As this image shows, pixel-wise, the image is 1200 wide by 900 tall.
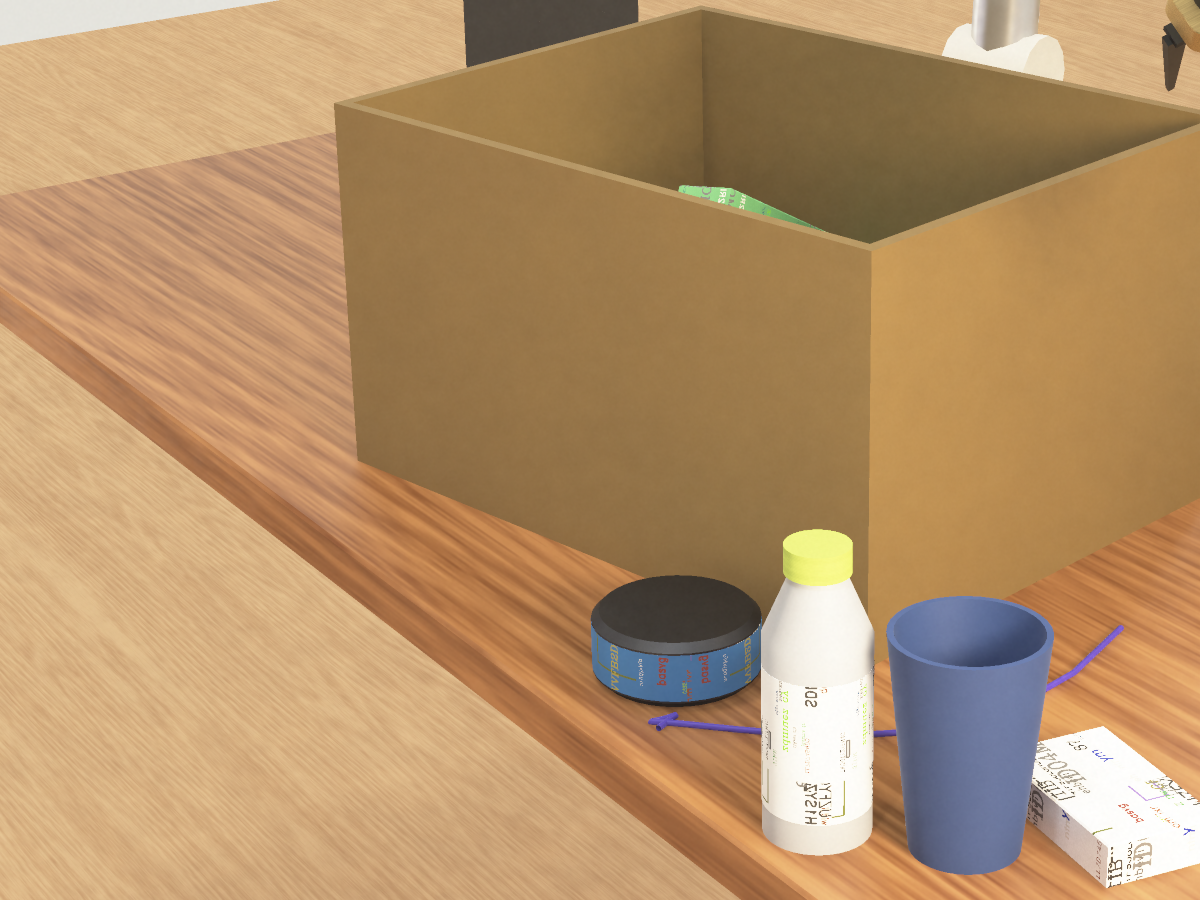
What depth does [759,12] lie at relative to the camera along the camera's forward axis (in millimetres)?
5967

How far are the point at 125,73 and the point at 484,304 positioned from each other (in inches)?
167.92

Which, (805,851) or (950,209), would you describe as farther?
(950,209)

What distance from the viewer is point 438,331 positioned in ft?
5.132

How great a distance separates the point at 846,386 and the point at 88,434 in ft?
8.617

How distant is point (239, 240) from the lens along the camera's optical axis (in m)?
2.054

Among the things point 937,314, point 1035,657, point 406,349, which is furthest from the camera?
point 406,349

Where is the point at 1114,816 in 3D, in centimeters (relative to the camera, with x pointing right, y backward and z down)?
(22.4, -120.8, 15.9)

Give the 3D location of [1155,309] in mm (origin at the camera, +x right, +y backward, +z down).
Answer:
(298, -1490, -75)

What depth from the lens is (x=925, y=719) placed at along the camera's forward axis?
117.8 cm

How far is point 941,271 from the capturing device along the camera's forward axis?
1.348 meters

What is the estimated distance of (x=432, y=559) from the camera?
152.5 cm

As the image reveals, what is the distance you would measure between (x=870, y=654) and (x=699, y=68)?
0.656 meters

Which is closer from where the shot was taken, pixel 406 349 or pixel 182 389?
pixel 406 349

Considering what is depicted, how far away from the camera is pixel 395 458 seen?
1.629 metres

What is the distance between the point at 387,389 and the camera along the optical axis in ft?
5.299

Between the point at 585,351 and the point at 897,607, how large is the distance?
0.221m
